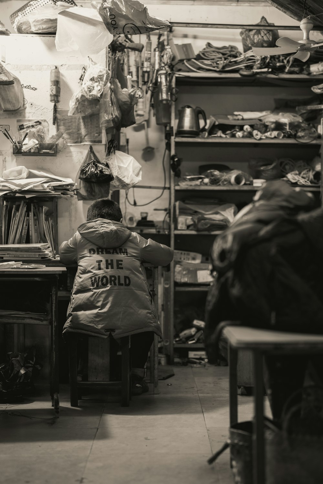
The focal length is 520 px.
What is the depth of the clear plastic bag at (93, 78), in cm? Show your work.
Endpoints: (102, 66), (86, 97)
Actual size ≈ 29.4 cm
Size in pixels = √((102 − 86)² + (97 − 66)²) = 35 px
Distance = focal length × actual size / size in pixels = 520 × 29.4 / 35 = 436.8 cm
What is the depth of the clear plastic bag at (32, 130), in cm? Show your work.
Endpoints: (17, 130), (48, 130)
Actual size ≈ 27.7 cm
Size in pixels = 48 − 17 = 31 px
Distance = focal length × actual size / size in pixels = 520 × 27.7 / 31 = 464.6 cm
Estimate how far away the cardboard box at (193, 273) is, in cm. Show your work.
Endpoints: (174, 275), (211, 276)
Actual size ≈ 39.0 cm
Size in pixels = √((211 − 174)² + (276 − 275)²) = 37 px
Distance = focal length × actual size / size in pixels = 520 × 39.0 / 37 = 548.1 cm
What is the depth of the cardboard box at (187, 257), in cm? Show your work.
Endpoints: (173, 256), (201, 258)
Actual size ≈ 29.9 cm
Size in pixels = √((201 − 173)² + (258 − 256)²) = 28 px
Distance = focal length × actual size / size in pixels = 520 × 29.9 / 28 = 555.3 cm
